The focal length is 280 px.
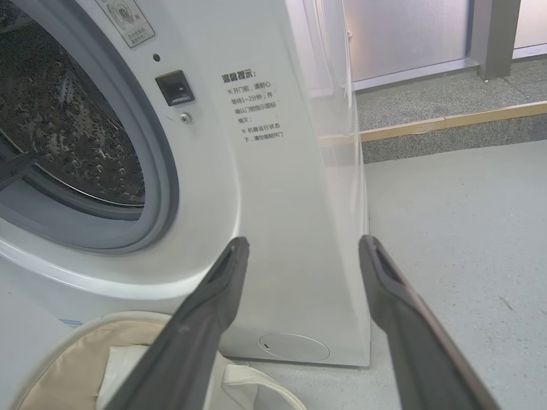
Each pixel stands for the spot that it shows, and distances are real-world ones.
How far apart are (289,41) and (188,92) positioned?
8.8 centimetres

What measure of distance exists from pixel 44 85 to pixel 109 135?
13.3cm

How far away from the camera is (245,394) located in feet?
1.31

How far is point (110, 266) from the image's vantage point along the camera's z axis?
1.385 ft

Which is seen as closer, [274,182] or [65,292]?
[274,182]

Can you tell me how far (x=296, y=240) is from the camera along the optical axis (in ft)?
0.86

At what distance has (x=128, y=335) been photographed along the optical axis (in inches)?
18.41

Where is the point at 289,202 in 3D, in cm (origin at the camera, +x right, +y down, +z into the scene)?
(1.3, -0.2, 23.4)

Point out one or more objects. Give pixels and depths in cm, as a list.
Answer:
- darker grey step [509, 129]: 73.4 cm
- washing machine [282, 187]: 22.6 cm

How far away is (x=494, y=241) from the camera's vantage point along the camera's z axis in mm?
549

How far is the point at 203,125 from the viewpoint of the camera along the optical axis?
0.743 feet

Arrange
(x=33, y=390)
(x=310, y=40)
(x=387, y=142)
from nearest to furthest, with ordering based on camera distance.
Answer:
(x=310, y=40) → (x=33, y=390) → (x=387, y=142)

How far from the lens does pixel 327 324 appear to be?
0.35 meters

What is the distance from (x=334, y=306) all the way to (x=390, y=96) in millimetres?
887

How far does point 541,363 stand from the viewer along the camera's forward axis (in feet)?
1.21

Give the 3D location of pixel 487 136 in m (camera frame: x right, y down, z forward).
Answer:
(0.634, -0.205, 0.760)

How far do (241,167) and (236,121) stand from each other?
0.126 ft

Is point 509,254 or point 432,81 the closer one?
point 509,254
